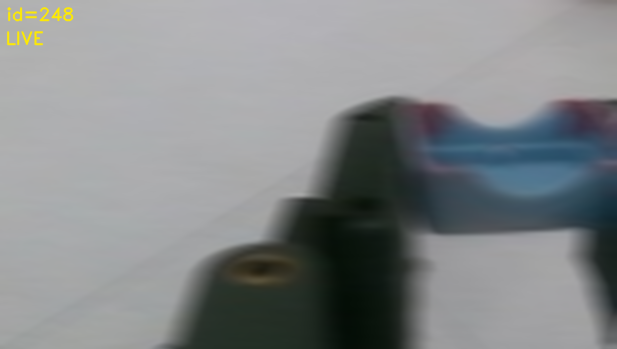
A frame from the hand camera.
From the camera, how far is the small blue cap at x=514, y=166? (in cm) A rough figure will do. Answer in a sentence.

Seen from the camera, the small blue cap at x=514, y=166 lies at a depth of 7cm.

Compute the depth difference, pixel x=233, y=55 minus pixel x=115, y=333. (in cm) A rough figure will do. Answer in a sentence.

Depth-wise, pixel x=233, y=55 exceeds pixel x=115, y=333 by 6cm.

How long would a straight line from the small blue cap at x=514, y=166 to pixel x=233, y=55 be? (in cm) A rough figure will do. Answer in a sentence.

Measured point to point, the small blue cap at x=514, y=166 and pixel x=233, y=55 are 17cm apart.

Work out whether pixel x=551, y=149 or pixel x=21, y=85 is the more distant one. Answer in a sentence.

Checking pixel x=551, y=149 against pixel x=21, y=85, the farther from the camera turns out to be pixel x=21, y=85.

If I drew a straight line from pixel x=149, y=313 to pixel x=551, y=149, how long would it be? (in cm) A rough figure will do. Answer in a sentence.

Measured in 3D, the distance from pixel x=149, y=313 to pixel x=551, y=149 is 13cm.

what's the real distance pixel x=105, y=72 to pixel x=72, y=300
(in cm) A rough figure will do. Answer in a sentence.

The straight-line distance between pixel x=105, y=72 and pixel x=72, y=300 is 8cm.

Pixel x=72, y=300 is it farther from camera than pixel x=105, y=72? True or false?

false

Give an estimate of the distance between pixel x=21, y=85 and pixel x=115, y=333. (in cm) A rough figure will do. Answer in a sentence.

The segment joining pixel x=21, y=85 and pixel x=115, y=333 has a length of 10cm.

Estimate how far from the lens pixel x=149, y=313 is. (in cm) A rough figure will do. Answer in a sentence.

The camera is separated from pixel x=149, y=313 by 18cm.

